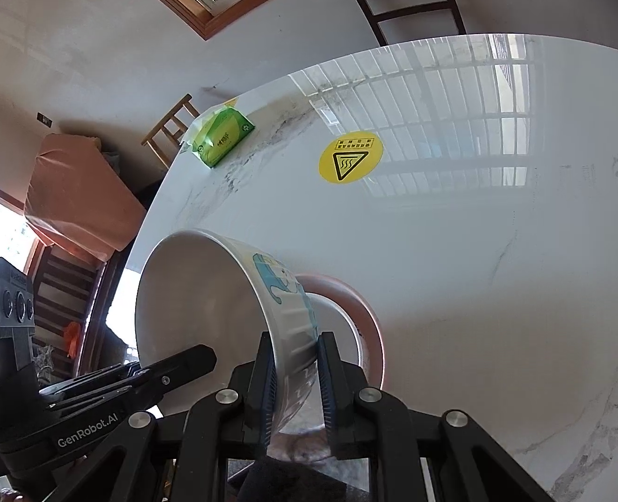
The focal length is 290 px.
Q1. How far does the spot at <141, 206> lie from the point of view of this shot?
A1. The depth of the spot at <141, 206> is 81.9 in.

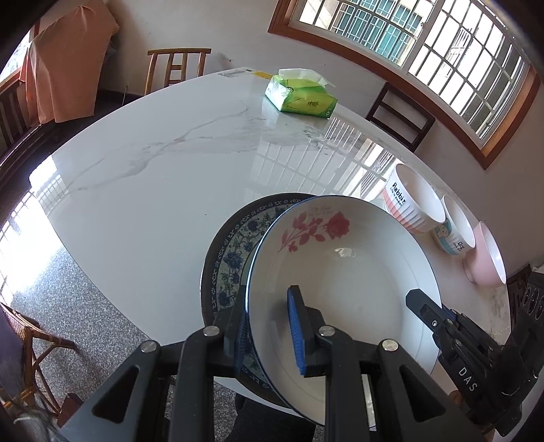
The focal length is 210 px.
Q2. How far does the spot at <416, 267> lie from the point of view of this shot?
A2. The depth of the spot at <416, 267> is 6.2 in.

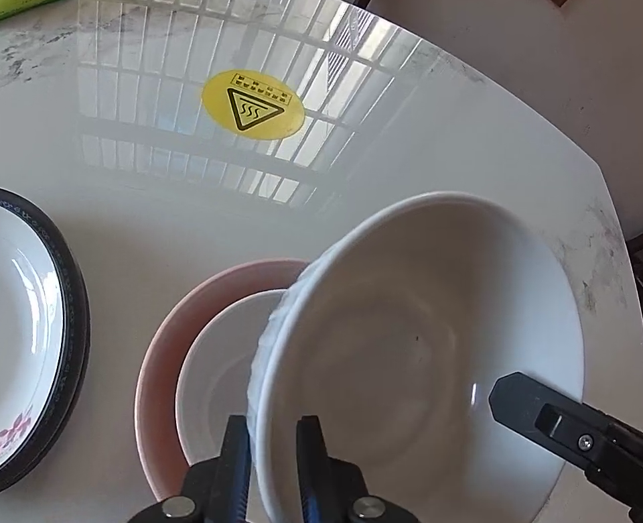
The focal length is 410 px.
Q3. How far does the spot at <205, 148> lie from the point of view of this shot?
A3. The depth of the spot at <205, 148> is 12.3 in.

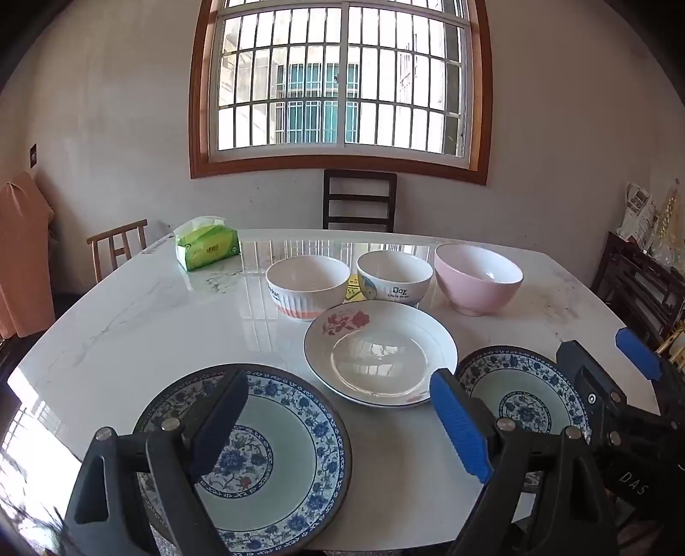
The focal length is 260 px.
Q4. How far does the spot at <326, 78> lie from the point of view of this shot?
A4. The depth of the spot at <326, 78> is 42.1 in.

